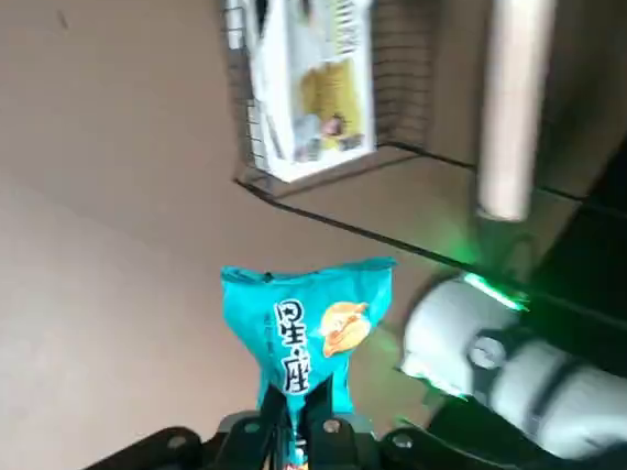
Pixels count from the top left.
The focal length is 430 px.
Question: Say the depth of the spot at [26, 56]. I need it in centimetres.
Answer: 27.3 centimetres.

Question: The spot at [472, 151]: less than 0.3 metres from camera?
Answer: No.

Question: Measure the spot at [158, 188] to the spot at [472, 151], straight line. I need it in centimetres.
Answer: 38.9 centimetres.

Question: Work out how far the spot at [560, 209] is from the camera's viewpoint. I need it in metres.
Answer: 0.732 metres.

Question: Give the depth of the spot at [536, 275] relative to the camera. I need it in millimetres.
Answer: 776 millimetres.

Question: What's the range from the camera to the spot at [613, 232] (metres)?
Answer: 0.742 metres.

